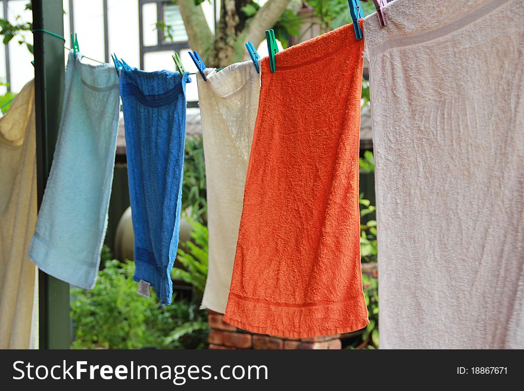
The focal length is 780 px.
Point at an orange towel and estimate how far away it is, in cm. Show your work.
Location: (302, 196)
Endpoints: (290, 336), (321, 36)
Span in pixels = √((321 - 290)² + (336 - 36)²) = 302 px
Real span ≈ 56.7 cm
Distance = focal length × real span / span in pixels = 780 × 56.7 / 302 = 146.4 cm
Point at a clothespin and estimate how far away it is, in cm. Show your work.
Location: (271, 49)
Endpoints: (270, 30), (273, 72)
Span in pixels = √((273 - 270)² + (72 - 30)²) = 42 px
Real span ≈ 8.4 cm
Distance = focal length × real span / span in pixels = 780 × 8.4 / 42 = 156.0 cm
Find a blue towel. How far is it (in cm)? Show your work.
Location: (154, 170)
Endpoints: (152, 72), (161, 302)
Span in pixels = √((161 - 152)² + (302 - 72)²) = 230 px
Real span ≈ 51.1 cm
Distance = focal length × real span / span in pixels = 780 × 51.1 / 230 = 173.3 cm
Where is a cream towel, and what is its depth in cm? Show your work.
Location: (225, 165)
Endpoints: (217, 311), (233, 65)
Span in pixels = √((233 - 217)² + (311 - 65)²) = 247 px
Real span ≈ 54.4 cm
Distance = focal length × real span / span in pixels = 780 × 54.4 / 247 = 171.8 cm
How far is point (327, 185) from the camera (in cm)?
143.0
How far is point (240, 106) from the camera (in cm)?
166.0
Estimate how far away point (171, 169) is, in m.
1.661
